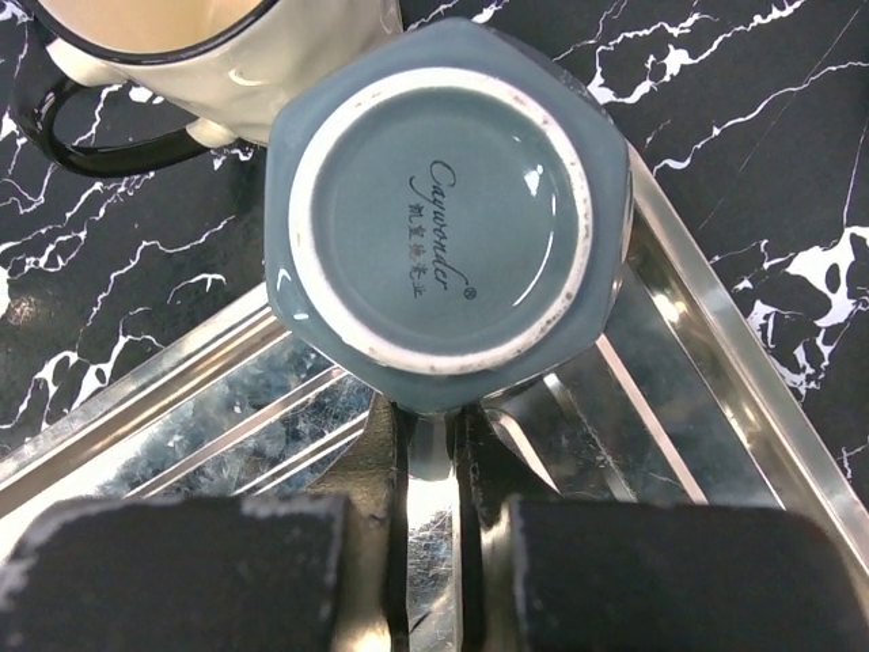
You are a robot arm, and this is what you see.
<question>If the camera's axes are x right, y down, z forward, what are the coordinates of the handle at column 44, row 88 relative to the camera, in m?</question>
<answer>(-0.107, -0.065, 0.141)</answer>
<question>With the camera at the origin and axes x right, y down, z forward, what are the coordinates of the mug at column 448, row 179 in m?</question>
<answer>(0.001, -0.023, 0.081)</answer>
